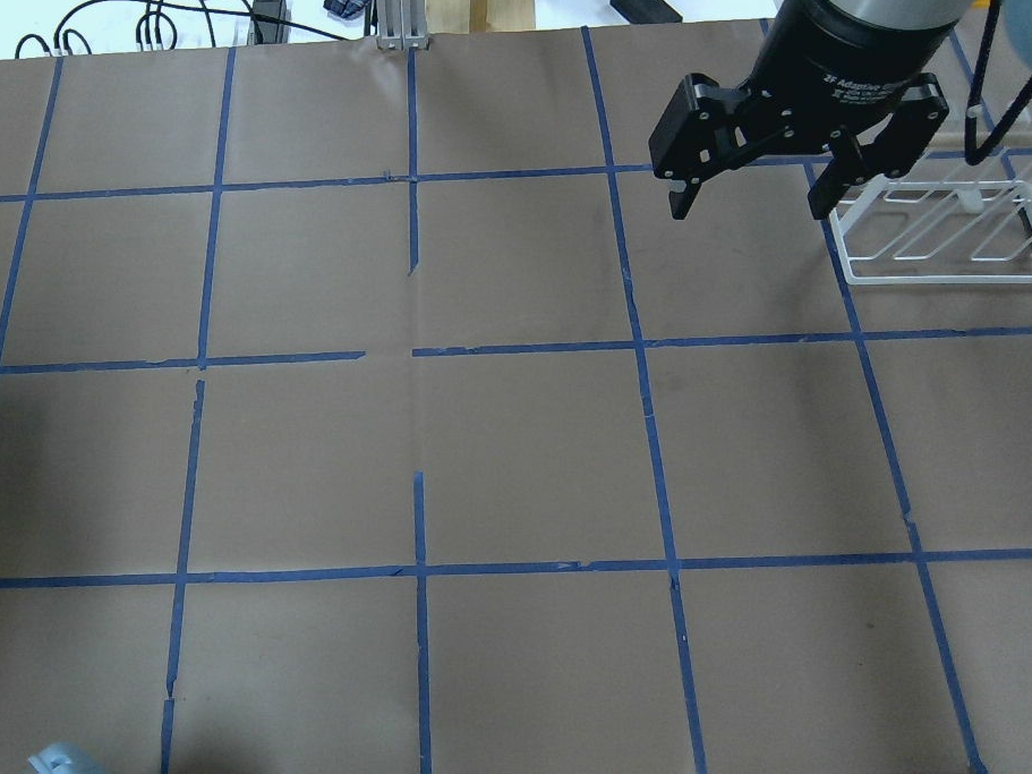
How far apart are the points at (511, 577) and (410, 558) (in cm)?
10.1
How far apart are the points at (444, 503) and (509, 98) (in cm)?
54.6
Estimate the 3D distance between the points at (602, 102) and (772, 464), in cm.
49.6
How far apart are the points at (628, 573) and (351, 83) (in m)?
0.700
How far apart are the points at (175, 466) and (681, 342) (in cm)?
56.6
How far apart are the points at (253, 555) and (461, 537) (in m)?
0.211
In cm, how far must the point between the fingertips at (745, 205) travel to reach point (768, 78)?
12.7
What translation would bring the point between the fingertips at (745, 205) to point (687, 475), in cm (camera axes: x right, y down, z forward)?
6.6, 21.8, 28.7
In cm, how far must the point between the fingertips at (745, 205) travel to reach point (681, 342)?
36.7
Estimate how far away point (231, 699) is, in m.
0.743
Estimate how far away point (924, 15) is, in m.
0.344
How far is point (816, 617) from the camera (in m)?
0.748
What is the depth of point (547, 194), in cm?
95.7
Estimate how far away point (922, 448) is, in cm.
80.7
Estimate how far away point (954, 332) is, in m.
0.858
